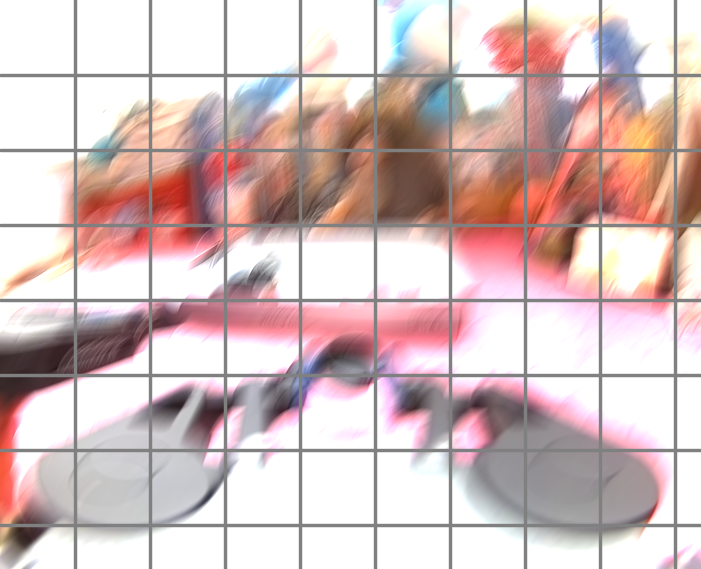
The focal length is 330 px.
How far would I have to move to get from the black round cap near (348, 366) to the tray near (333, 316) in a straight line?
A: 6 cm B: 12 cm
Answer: B: 12 cm
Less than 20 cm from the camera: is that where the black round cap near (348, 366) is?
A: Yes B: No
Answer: A: Yes
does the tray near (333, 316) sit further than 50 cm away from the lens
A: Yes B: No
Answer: B: No
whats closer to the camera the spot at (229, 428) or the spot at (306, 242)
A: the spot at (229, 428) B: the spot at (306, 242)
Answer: A: the spot at (229, 428)
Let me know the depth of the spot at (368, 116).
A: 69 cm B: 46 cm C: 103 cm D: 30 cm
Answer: B: 46 cm
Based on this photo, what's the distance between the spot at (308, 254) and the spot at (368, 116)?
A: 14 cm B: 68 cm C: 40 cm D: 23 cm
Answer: D: 23 cm
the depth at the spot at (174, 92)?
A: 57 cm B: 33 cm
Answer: A: 57 cm
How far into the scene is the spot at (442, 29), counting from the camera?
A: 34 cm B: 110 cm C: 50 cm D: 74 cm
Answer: C: 50 cm
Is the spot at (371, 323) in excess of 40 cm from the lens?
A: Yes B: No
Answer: B: No
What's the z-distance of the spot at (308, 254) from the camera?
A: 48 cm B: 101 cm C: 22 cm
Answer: A: 48 cm
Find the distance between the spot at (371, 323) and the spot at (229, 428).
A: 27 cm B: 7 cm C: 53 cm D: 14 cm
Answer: D: 14 cm
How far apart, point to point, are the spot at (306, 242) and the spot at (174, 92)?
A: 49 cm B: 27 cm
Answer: A: 49 cm
